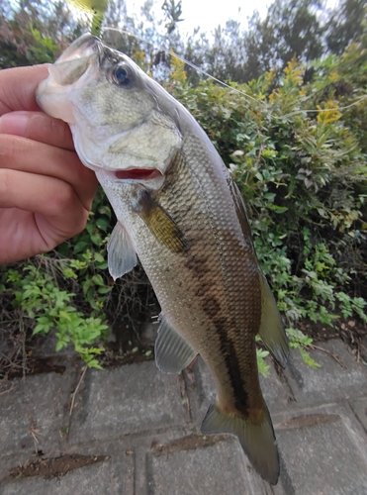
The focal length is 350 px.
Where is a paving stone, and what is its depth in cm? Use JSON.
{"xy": [127, 402], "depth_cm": 90.0}
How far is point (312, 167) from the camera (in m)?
1.128
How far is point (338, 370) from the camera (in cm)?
106.6
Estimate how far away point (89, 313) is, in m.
1.065
